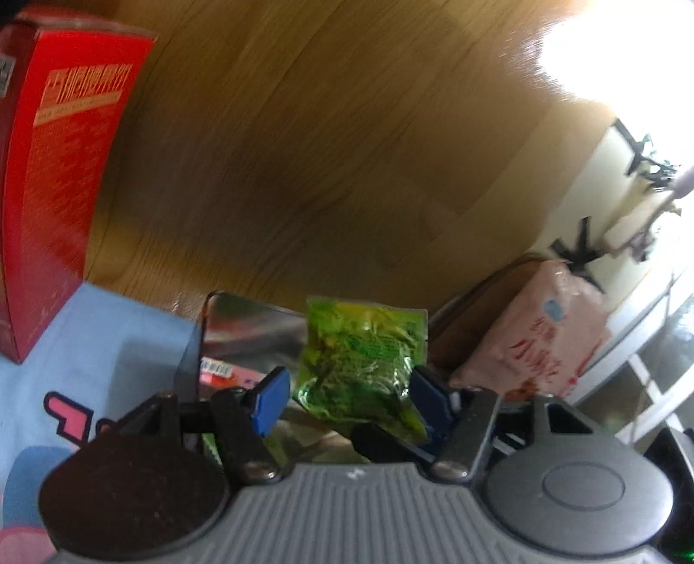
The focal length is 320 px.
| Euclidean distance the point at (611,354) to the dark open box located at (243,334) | 27 in |
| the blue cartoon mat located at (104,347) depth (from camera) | 7 in |
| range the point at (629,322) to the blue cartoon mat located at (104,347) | 31 in |
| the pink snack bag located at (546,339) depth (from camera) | 12 in |
